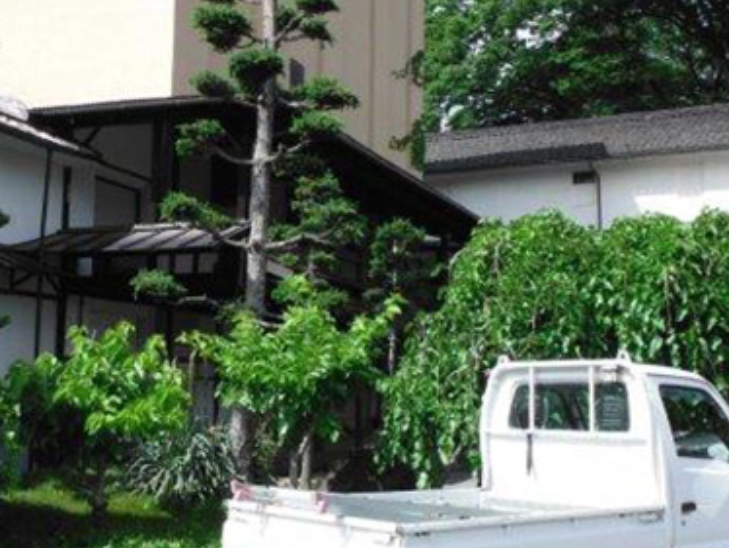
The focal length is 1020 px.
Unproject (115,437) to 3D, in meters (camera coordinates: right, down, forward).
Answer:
(-2.28, 1.51, 9.41)

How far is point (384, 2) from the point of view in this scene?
96.3 ft

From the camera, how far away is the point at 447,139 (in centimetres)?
3530

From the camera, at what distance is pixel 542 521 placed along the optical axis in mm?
5688

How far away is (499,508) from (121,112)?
11.0m

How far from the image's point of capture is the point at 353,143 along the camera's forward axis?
17041 millimetres

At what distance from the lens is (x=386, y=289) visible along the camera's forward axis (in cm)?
1714

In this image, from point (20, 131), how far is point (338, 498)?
1014 cm

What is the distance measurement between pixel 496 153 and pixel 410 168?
4119mm

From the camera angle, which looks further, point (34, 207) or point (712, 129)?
point (712, 129)

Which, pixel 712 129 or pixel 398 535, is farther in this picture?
pixel 712 129

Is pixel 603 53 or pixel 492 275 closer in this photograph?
pixel 492 275

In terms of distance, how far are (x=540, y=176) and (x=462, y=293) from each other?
77.0 feet

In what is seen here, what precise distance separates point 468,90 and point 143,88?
77.3 feet

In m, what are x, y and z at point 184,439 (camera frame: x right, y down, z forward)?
(-2.05, 1.88, 11.60)

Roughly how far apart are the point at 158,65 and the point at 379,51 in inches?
446

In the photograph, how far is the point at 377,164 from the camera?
60.8 ft

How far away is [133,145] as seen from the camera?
60.7 feet

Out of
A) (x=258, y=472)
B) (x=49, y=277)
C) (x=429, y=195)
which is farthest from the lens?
(x=429, y=195)

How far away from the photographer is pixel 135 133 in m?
18.4

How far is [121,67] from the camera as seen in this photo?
1882 cm

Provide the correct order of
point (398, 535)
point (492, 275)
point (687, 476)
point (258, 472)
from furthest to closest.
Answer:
point (258, 472)
point (492, 275)
point (687, 476)
point (398, 535)

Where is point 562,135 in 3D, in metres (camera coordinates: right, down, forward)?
(6.52, -4.55, 33.26)
